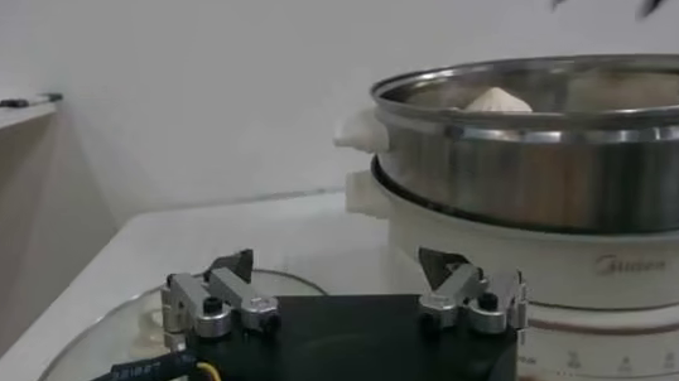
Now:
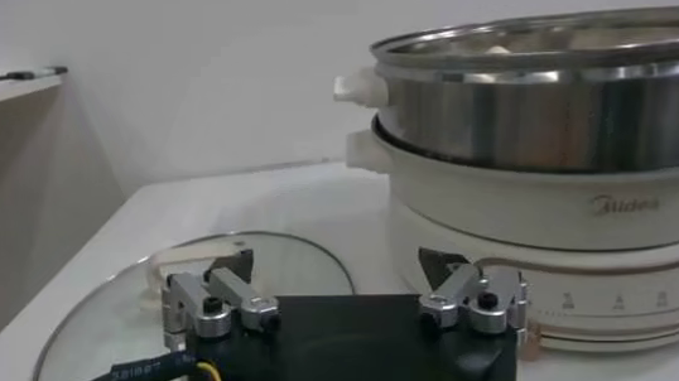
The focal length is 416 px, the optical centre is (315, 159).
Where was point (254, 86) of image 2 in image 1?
[251, 116]
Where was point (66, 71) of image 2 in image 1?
[61, 98]
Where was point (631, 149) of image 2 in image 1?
[634, 210]
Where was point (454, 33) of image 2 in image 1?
[454, 72]
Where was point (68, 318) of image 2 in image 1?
[55, 363]
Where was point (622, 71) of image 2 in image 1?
[624, 134]
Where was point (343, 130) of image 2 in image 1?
[342, 166]
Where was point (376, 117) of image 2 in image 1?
[376, 160]
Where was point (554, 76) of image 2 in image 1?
[556, 136]
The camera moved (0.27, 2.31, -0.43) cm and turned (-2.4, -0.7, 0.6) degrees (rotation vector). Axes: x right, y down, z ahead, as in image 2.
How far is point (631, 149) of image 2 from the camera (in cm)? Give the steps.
Match in image 1: (634, 210)
Lens distortion: small
Without the rotation = (634, 210) rotated by (2.4, 0.7, -0.6) degrees = (641, 189)
Shift in y = 189 - 149 = 40 px
Pixels from centre = 189 - 159 = 30 px
Depth = (focal length * move down - pixels from centre * move ahead) / shift = (416 * 2.31 - 30 * (-0.43)) / 40 = (960.96 - (-12.9)) / 40 = 973.86 / 40 = 24.3 cm
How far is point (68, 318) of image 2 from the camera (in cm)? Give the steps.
Match in image 1: (55, 363)
Lens distortion: small
Without the rotation = (55, 363) rotated by (2.4, 0.7, -0.6) degrees = (69, 343)
Shift in y = 343 - 318 = 25 px
Pixels from centre = 343 - 159 = 184 px
Depth = (focal length * move down - pixels from centre * move ahead) / shift = (416 * 2.31 - 184 * (-0.43)) / 25 = (960.96 - (-79.12)) / 25 = 1040.08 / 25 = 41.6 cm
